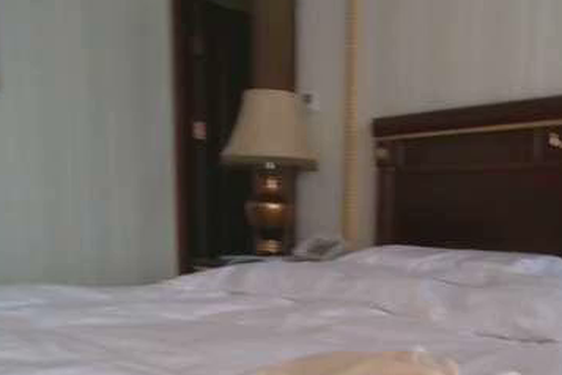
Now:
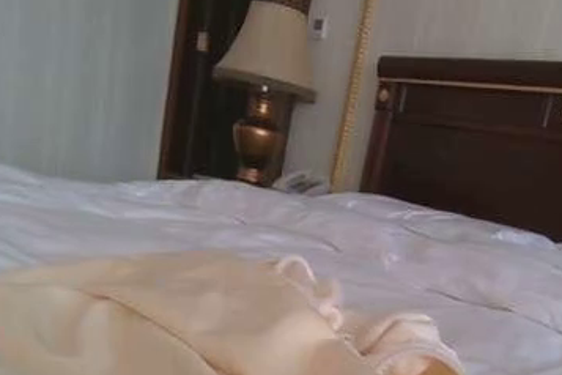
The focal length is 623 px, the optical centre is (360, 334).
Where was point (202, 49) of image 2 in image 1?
[200, 137]
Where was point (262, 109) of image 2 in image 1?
[269, 185]
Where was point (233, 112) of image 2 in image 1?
[238, 190]
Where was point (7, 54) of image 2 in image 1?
[27, 177]
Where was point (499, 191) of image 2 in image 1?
[506, 222]
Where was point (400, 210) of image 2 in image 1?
[420, 257]
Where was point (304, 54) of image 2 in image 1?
[299, 128]
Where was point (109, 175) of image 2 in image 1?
[133, 268]
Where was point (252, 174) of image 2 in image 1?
[272, 245]
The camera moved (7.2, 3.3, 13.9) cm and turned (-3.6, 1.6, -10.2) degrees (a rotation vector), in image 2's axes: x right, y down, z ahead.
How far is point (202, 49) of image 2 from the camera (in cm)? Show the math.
In image 1: (200, 137)
Lens distortion: small
Corrected for the turn = (200, 137) rotated by (3.6, -1.6, 10.2) degrees = (220, 64)
Shift in x = 220 - 202 = 18 px
Pixels from centre = 220 - 360 = -140 px
Depth = (focal length * move right - pixels from centre * move ahead) / shift = (623 * 7.2 - (-140) * 13.9) / 18 = (4485.6 - (-1946)) / 18 = 6431.6 / 18 = 357.3 cm
